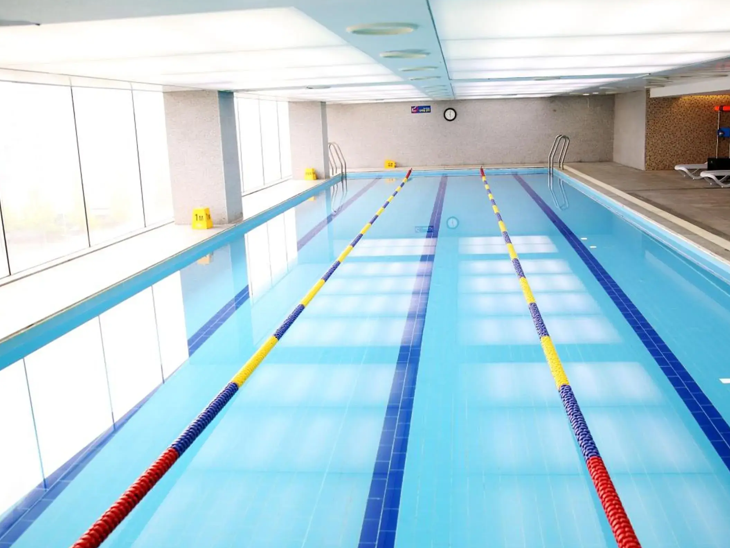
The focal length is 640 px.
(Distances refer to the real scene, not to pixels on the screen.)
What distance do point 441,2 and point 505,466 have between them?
8.80ft

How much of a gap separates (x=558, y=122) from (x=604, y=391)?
1770 cm

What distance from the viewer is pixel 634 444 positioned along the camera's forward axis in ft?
12.4

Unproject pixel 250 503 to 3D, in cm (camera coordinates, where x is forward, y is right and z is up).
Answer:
(344, -61, -121)

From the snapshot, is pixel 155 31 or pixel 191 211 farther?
pixel 191 211

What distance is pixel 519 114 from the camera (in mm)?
20743

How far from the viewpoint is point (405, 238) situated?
10.1 meters

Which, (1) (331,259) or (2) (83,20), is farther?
(1) (331,259)

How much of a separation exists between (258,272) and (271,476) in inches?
192

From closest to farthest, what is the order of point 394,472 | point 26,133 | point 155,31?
point 394,472 → point 155,31 → point 26,133

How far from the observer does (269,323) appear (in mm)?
6295

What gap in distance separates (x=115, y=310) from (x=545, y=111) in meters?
17.0

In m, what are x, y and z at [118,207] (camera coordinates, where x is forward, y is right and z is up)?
(30.59, -11.49, 3.12)

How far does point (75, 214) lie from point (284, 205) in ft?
57.2

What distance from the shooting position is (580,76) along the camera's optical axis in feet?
33.9

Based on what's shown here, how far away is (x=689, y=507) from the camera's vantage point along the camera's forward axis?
10.4ft

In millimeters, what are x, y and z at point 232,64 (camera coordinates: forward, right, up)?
(6854, -1397, 2205)

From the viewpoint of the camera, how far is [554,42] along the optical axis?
5.78 m

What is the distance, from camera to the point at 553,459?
3685mm

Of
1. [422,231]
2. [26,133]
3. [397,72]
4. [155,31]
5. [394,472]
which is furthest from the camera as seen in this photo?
[26,133]

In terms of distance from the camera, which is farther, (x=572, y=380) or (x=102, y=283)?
(x=102, y=283)

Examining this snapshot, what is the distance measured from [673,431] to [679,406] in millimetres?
382

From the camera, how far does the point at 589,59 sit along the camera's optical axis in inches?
296
